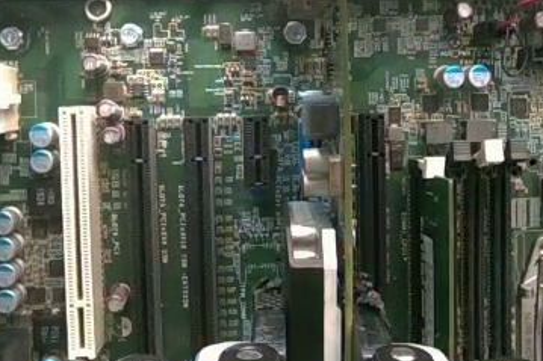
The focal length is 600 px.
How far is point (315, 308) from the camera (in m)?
0.125
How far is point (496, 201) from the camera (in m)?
0.217
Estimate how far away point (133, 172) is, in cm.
21.0
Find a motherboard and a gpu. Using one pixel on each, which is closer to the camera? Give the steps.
Motherboard: pixel (180, 58), depth ≈ 21.3 cm
Gpu: pixel (316, 298), depth ≈ 12.6 cm
Depths: 12.6 < 21.3
Closer: gpu
